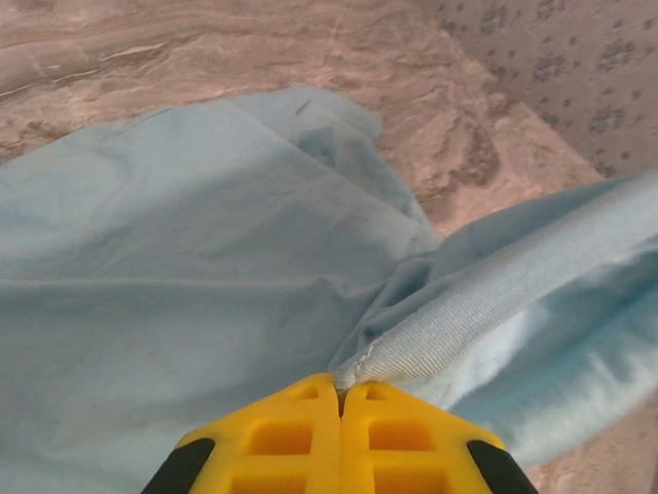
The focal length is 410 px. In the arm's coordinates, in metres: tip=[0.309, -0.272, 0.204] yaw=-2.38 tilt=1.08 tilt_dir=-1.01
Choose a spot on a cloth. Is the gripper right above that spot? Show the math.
Cloth: at (207, 254)
Going straight down, the gripper lands at: (339, 399)
Offset right in the image ≈ -0.039 m
Offset up in the image ≈ 0.140 m
Image right, in the arm's axes = (cos(yaw), sin(yaw)) = (cos(-2.38), sin(-2.38)) = (-0.724, -0.690)
Image up, in the arm's axes = (-sin(yaw), cos(yaw)) = (0.690, -0.724)
Move = offset right * image right + offset up * image up = -0.039 * (-0.724, -0.690) + 0.140 * (0.690, -0.724) = (0.125, -0.074) m
Goal = tip + move = (0.309, -0.272) + (0.125, -0.074) = (0.434, -0.346) m
Distance to move = sqrt(0.125^2 + (-0.074)^2) = 0.145 m
Lined up (within 0.02 m)? 0.145 >= 0.02, so no
